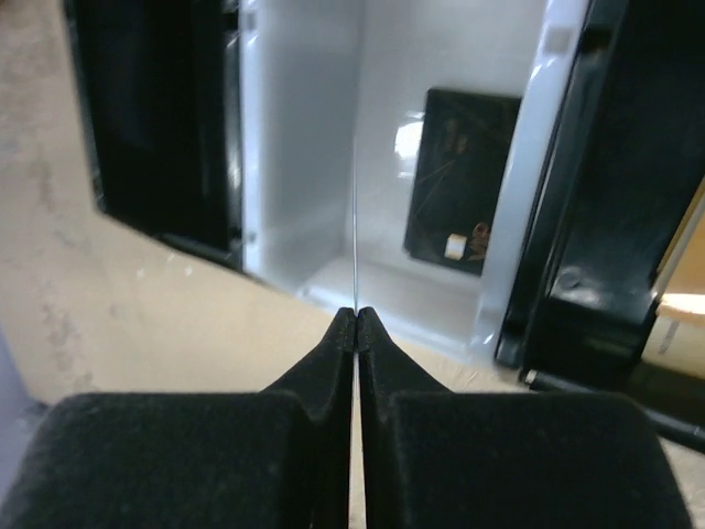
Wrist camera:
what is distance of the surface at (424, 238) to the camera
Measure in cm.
roughly 23 cm
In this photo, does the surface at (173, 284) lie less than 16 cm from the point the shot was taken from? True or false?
false
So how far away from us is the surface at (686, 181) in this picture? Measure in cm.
roughly 17 cm
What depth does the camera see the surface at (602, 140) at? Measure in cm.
roughly 18 cm
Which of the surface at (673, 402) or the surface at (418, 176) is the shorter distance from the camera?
the surface at (673, 402)
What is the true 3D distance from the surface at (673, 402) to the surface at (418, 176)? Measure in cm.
roughly 15 cm
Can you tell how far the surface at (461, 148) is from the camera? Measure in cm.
roughly 21 cm
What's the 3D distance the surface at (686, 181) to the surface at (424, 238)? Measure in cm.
roughly 11 cm
